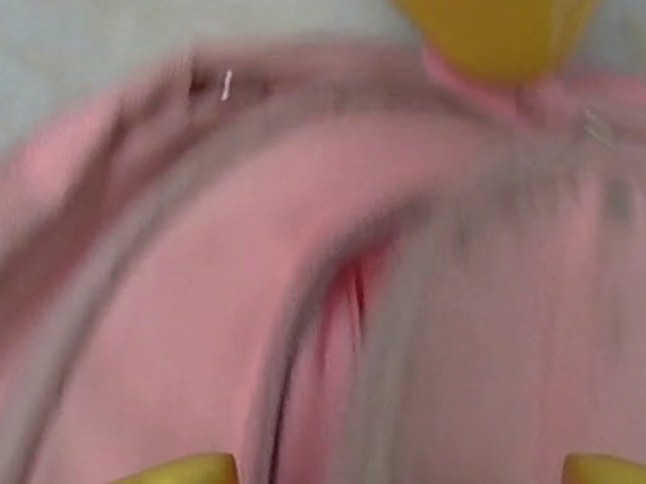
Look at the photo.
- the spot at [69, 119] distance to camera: 20.1 centimetres
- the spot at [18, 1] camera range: 21.9 centimetres
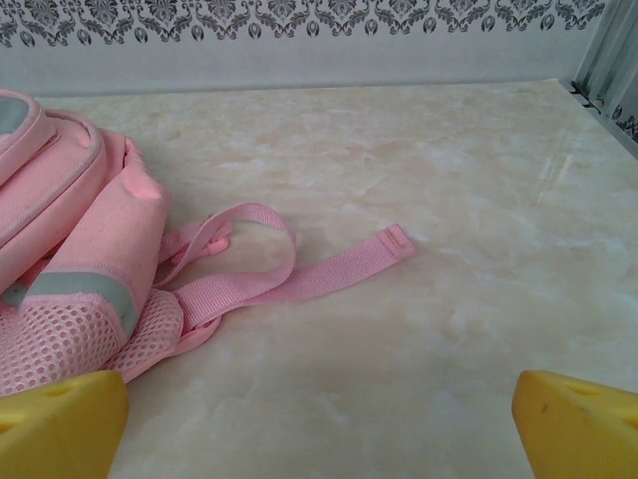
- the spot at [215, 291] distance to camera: 19.9 centimetres
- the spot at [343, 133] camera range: 33.4 centimetres
